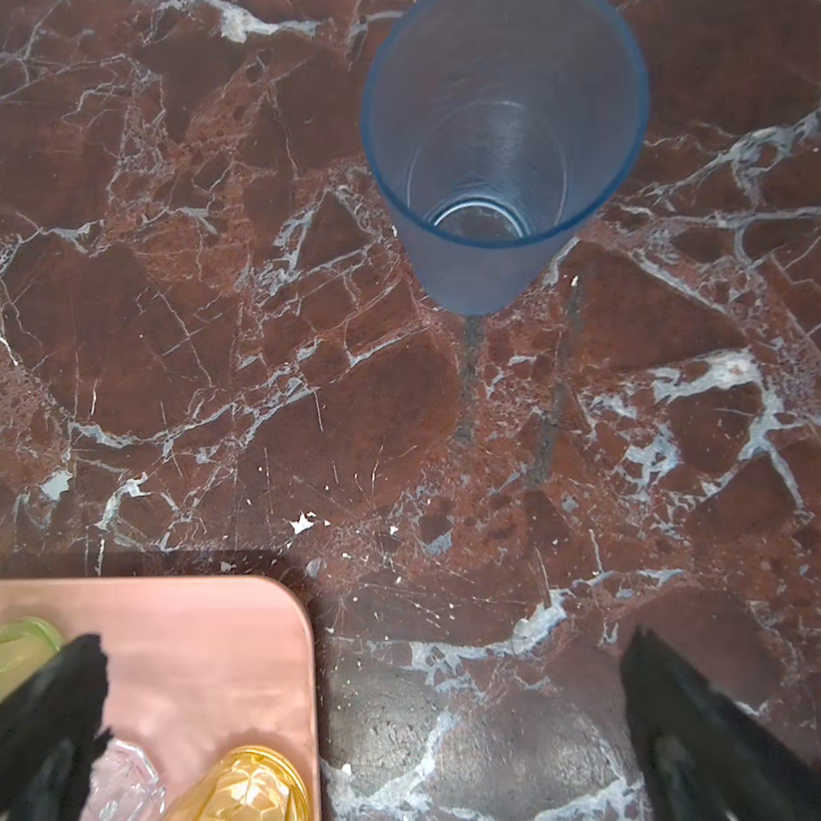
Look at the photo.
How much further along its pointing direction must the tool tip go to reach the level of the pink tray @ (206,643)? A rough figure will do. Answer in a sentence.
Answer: The approach depth from the fingertips to the pink tray is about 134 mm.
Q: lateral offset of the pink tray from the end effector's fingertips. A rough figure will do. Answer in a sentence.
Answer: Relative to the jaws, the side-to-side position of the pink tray is 82 mm to the left.
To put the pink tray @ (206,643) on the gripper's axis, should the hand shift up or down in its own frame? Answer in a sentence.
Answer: In the end effector's frame, pointing straight at the pink tray @ (206,643) requires the gripper to move down.
